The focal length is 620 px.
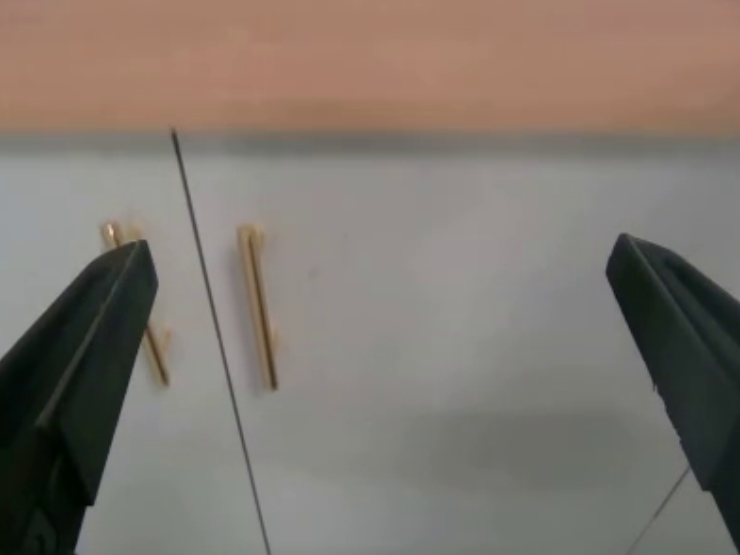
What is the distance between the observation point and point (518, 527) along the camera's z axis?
680 mm

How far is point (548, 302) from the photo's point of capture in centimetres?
42.4

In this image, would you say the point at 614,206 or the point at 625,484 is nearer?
the point at 614,206

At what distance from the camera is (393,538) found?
70.8cm

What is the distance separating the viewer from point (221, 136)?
0.33 meters

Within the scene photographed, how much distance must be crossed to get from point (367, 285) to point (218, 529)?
17.63 inches

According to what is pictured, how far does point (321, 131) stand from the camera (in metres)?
0.33

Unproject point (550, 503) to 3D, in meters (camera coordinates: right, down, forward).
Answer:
(0.185, 0.233, 0.634)

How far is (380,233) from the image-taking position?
14.91 inches

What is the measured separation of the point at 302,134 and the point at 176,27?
133 millimetres

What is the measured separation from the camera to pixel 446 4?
417 millimetres

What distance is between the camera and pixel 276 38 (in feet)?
1.20

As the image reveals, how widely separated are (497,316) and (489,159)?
0.439 feet

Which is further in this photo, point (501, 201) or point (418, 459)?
point (418, 459)

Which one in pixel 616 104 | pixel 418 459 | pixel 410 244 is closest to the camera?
pixel 616 104

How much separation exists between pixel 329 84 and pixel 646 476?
49.2 centimetres

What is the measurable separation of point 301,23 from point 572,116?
0.596 feet

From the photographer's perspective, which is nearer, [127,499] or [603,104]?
[603,104]

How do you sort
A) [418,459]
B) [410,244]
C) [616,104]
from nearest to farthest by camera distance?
[616,104]
[410,244]
[418,459]

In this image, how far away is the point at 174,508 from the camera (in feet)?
2.18

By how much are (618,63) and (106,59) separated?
285mm

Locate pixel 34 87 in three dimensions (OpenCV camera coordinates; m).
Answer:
(-0.178, -0.101, 0.314)

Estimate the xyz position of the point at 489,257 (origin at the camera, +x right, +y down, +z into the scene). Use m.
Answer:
(0.075, -0.013, 0.394)
